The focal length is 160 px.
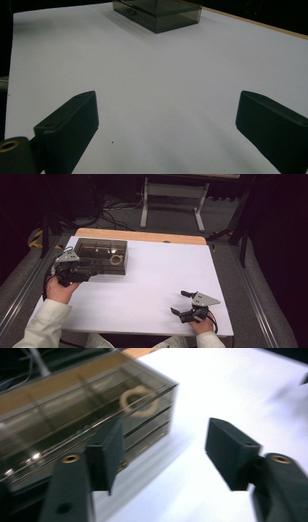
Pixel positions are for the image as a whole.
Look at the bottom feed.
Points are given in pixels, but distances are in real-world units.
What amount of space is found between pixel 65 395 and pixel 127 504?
190 millimetres

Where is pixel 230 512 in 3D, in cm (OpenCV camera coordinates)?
(10.3, 10.5, 21.3)

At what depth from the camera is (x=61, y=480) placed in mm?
61

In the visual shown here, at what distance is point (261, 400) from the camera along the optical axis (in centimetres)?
36.0

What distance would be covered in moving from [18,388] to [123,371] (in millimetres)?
152

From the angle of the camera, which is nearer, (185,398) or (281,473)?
(281,473)

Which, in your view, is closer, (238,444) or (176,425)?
(238,444)

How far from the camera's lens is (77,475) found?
0.210 ft

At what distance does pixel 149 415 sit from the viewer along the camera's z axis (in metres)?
0.21

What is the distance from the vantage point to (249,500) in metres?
0.22

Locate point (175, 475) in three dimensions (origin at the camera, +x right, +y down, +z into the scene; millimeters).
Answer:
(33, 62, 242)

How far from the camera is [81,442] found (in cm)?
15.4

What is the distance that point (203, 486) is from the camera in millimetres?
232

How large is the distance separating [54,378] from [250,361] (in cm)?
51.4

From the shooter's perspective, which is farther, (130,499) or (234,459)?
(130,499)

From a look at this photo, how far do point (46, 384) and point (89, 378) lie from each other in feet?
0.20

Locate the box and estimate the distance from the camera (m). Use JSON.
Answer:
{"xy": [75, 424], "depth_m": 0.271}

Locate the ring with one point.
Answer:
[140,402]

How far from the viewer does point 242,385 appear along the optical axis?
1.289ft
